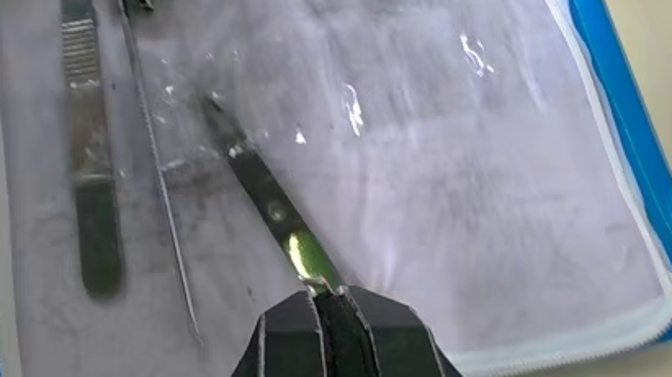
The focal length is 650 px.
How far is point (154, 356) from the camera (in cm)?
16.4
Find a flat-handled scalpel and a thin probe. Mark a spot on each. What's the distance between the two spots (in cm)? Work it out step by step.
Flat-handled scalpel: pixel (89, 159), depth: about 17.7 cm
Thin probe: pixel (161, 177), depth: about 17.5 cm
Gap across the image: about 2.1 cm
Depth gap = 17.7 - 17.5 = 0.2 cm
Straight-line distance = sqrt(gap across the image^2 + depth gap^2) = sqrt(2.1^2 + 0.2^2) = 2.1 cm
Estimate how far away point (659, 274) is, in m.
0.16
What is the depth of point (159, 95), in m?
0.18
